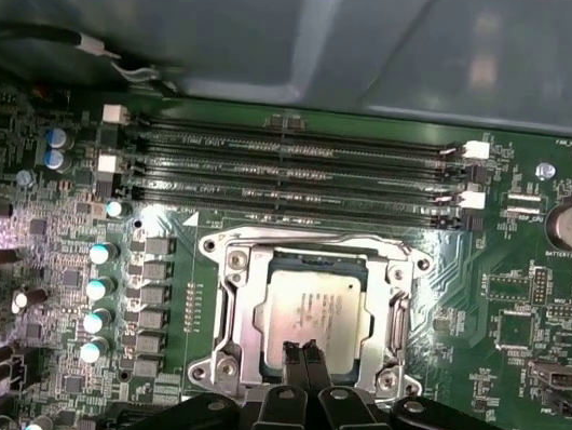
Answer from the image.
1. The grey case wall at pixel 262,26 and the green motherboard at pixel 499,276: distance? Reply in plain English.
Between the grey case wall at pixel 262,26 and the green motherboard at pixel 499,276, the distance is 0.150 meters.
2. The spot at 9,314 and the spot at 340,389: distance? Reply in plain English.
Between the spot at 9,314 and the spot at 340,389, the distance is 0.152 meters.
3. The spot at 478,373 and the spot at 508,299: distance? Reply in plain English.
Between the spot at 478,373 and the spot at 508,299, the distance is 0.036 meters.
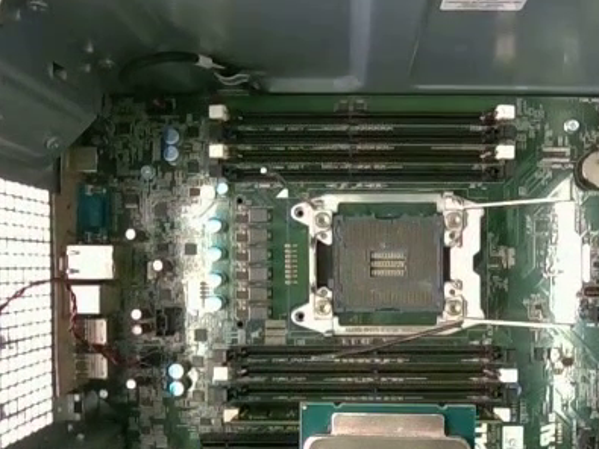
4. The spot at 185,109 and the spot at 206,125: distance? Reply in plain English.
Between the spot at 185,109 and the spot at 206,125, the distance is 0.014 meters.
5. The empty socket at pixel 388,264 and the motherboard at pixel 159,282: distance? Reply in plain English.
Between the empty socket at pixel 388,264 and the motherboard at pixel 159,282, the distance is 0.124 meters.
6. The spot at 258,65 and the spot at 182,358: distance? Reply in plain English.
Between the spot at 258,65 and the spot at 182,358, the distance is 0.158 meters.
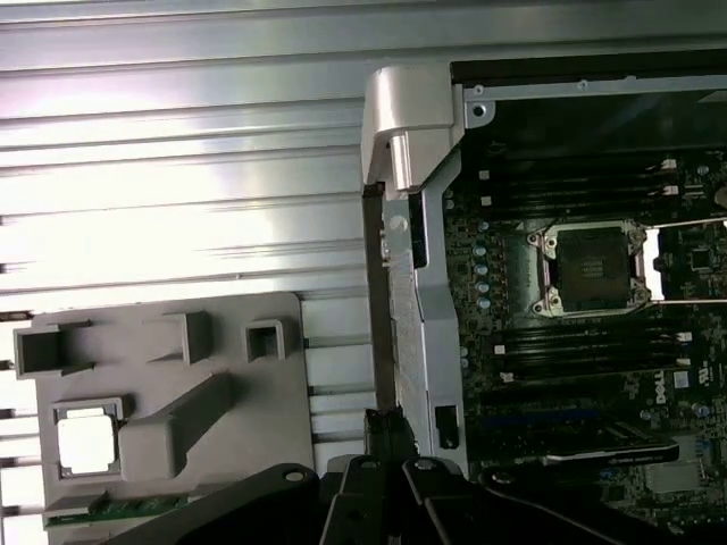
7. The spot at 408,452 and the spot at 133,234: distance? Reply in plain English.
Between the spot at 408,452 and the spot at 133,234, the distance is 0.321 meters.
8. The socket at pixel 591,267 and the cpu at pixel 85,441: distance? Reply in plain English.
Between the socket at pixel 591,267 and the cpu at pixel 85,441, the distance is 0.421 meters.
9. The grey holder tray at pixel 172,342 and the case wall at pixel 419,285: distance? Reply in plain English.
Between the grey holder tray at pixel 172,342 and the case wall at pixel 419,285, the distance is 0.236 meters.
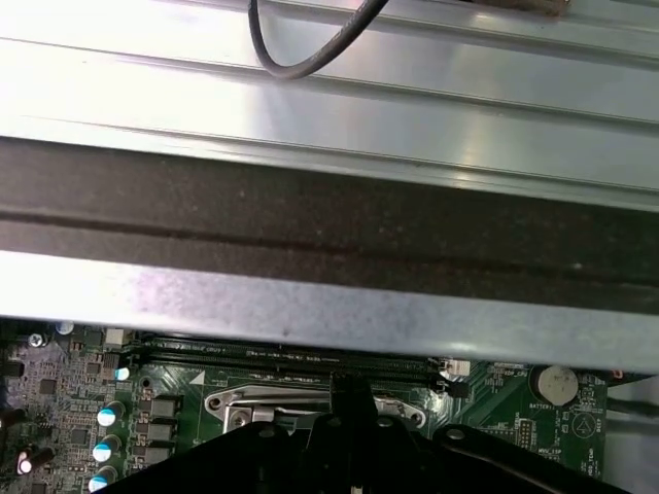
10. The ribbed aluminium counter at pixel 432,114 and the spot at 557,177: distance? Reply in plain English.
Between the ribbed aluminium counter at pixel 432,114 and the spot at 557,177, the distance is 0.084 meters.
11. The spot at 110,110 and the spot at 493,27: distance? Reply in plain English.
Between the spot at 110,110 and the spot at 493,27, the distance is 0.226 meters.
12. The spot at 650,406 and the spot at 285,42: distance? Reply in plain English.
Between the spot at 650,406 and the spot at 285,42, the distance is 0.285 meters.
